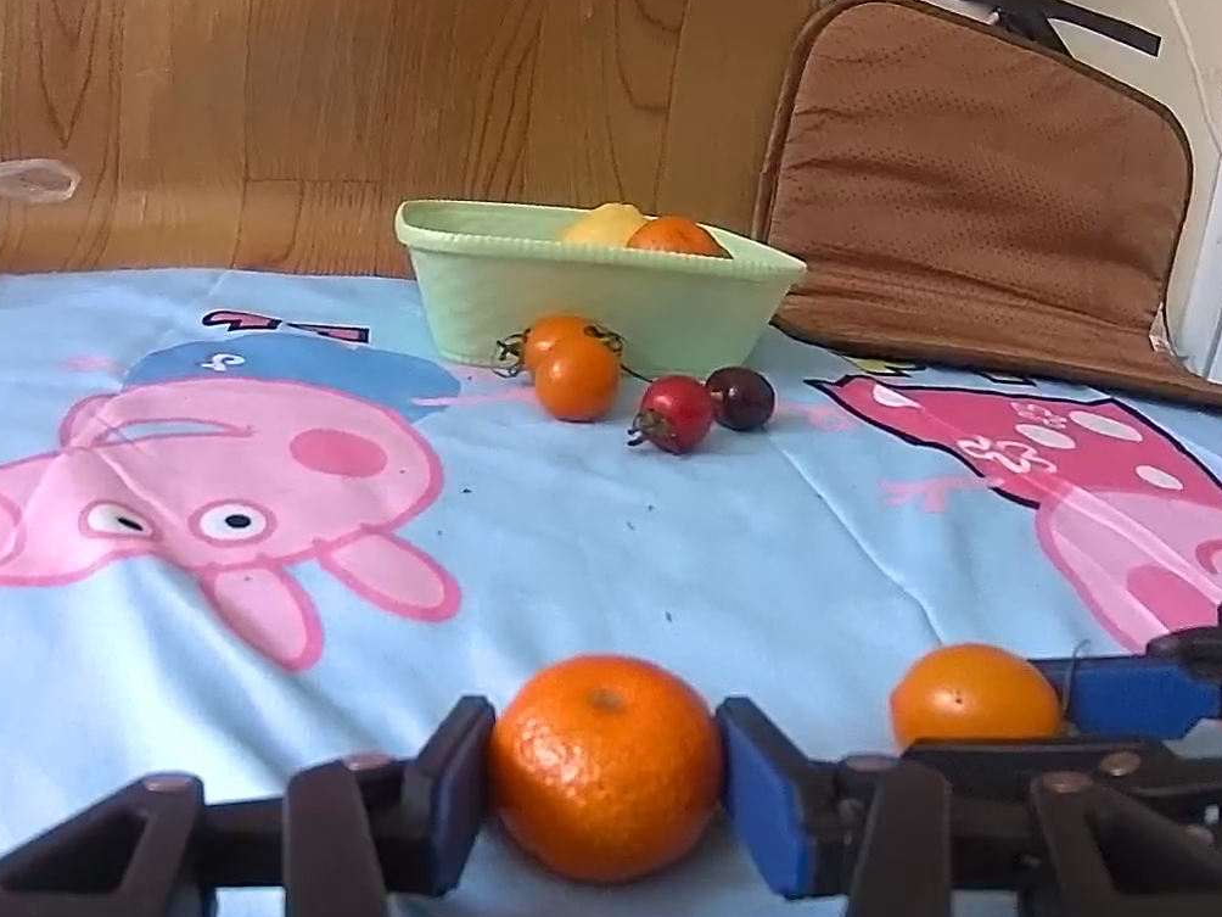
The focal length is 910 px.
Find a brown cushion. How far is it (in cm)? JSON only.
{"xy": [975, 200], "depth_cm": 58.3}
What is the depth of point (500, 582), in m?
0.21
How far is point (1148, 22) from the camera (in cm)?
55.7
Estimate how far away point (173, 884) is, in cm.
7.3
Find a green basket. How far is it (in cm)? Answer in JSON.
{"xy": [488, 266], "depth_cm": 33.1}
